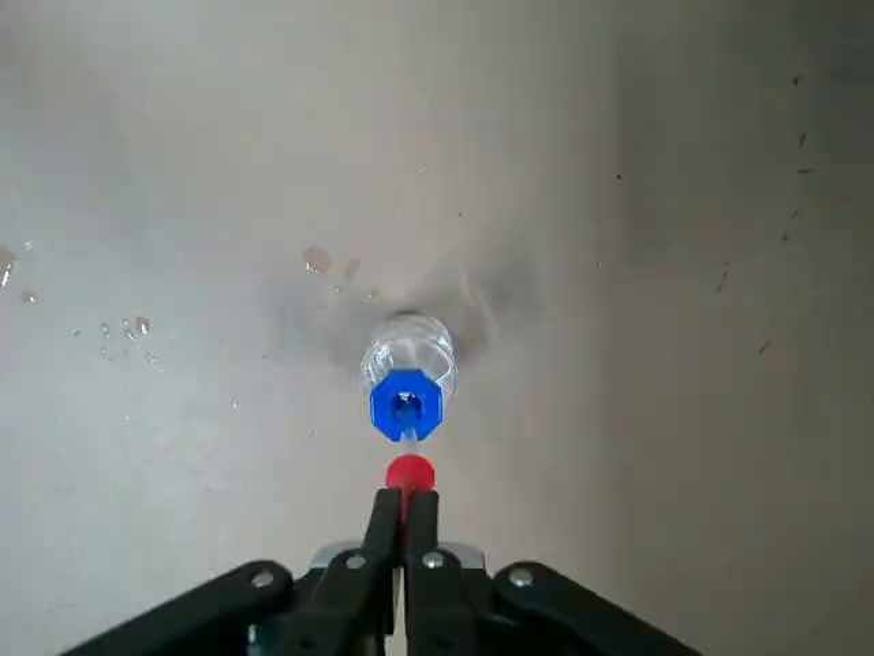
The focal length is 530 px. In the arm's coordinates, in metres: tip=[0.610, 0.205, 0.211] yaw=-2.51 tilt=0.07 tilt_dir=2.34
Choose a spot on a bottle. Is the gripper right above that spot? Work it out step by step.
Bottle: at (407, 362)
Spot straight below the gripper: (419, 406)
Error right in the picture ≈ -0.007 m
Error up in the picture ≈ 0.016 m
Picture right, in the arm's axes = (cos(yaw), sin(yaw)) = (cos(-2.51), sin(-2.51)) = (-0.807, -0.590)
Picture up, in the arm's axes = (-sin(yaw), cos(yaw)) = (0.590, -0.807)
Move = error right × picture right + error up × picture up = -0.007 × (-0.807, -0.590) + 0.016 × (0.590, -0.807) = (0.015, -0.009) m
Goal = tip + move = (0.610, 0.205) + (0.015, -0.009) = (0.625, 0.196) m
Length of the move = √(0.015² + (-0.009)²) = 0.017 m
Lined up (within 0.02 m)? 0.017 < 0.02, so yes
